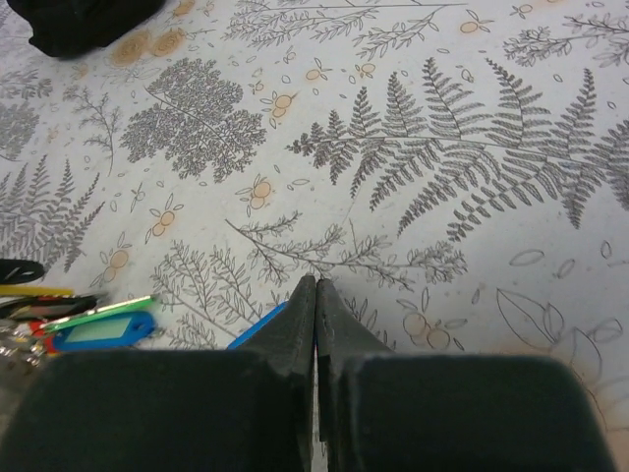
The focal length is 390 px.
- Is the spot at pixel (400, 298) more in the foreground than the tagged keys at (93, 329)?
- Yep
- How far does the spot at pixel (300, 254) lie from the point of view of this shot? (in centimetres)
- It's about 18.1 cm away.
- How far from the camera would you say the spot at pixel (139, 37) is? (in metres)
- Maybe 0.318 m.
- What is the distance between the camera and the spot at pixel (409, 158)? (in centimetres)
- Looks like 18.2 cm.
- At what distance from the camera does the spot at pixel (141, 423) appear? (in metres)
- That's 0.031 m.
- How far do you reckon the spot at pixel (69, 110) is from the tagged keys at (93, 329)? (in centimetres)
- About 21.5 cm apart.
